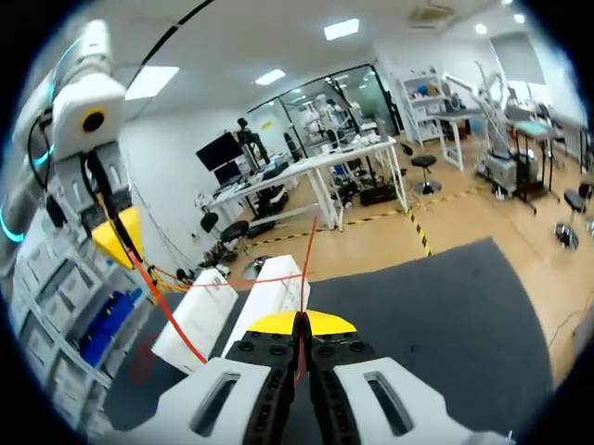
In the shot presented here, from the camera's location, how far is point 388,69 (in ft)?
9.491

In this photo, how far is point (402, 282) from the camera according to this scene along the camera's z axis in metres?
0.346

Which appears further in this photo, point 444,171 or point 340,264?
point 444,171

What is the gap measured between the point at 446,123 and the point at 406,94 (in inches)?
39.33

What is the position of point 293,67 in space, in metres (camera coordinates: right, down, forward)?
(-0.189, -3.644, 3.366)

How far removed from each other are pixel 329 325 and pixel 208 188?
3695 mm

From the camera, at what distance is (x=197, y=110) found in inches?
126.92

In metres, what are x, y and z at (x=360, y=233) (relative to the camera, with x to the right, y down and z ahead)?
(0.573, 0.063, 1.859)

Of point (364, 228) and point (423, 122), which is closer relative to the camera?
point (364, 228)

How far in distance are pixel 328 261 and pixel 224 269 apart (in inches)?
49.37

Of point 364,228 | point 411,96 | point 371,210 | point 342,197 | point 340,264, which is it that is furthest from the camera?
point 411,96

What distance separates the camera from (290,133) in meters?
5.033

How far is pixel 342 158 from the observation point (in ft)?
5.115

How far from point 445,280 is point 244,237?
2.838 m

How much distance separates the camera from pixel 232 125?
4.348 meters

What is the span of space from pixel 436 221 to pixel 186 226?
3.198 meters

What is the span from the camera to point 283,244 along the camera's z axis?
7.479 ft

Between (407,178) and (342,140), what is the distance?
107.9 cm

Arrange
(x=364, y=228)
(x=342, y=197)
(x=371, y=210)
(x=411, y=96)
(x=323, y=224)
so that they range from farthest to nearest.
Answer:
(x=411, y=96), (x=342, y=197), (x=323, y=224), (x=371, y=210), (x=364, y=228)

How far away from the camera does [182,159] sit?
2773mm

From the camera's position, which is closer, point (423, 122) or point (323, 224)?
point (323, 224)

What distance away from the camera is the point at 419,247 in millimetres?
1350

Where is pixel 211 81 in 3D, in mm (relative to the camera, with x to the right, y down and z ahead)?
(-1600, -2566, 2454)
